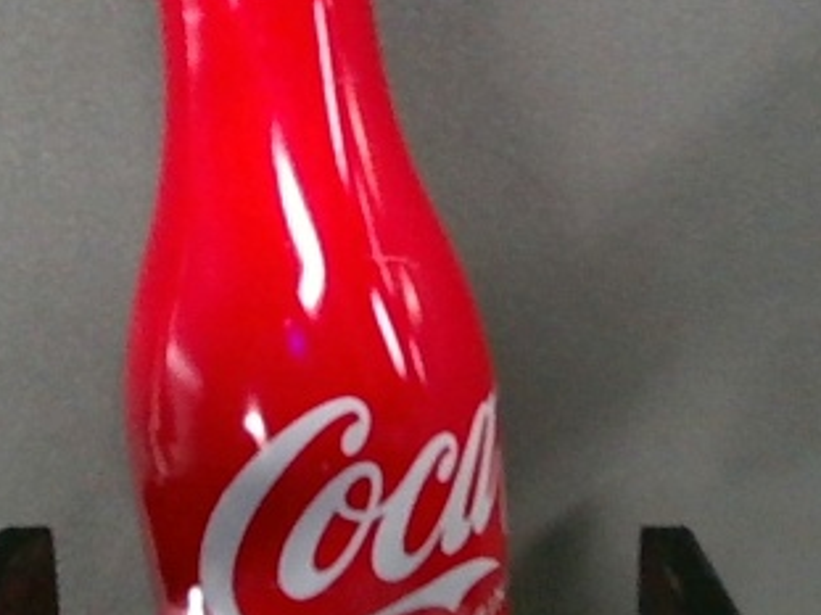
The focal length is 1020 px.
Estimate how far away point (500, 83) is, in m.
0.160
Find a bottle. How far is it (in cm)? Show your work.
Location: (310, 376)
Edge pixels: (131, 330), (473, 307)
Size in pixels = sqrt((473 - 131)**2 + (330 - 307)**2) = 343 px
Physical size ~ 4.3 cm
Depth = focal length * physical size / size in pixels = 1020 * 4.3 / 343 = 12.8 cm
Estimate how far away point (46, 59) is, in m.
0.158
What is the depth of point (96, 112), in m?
0.160
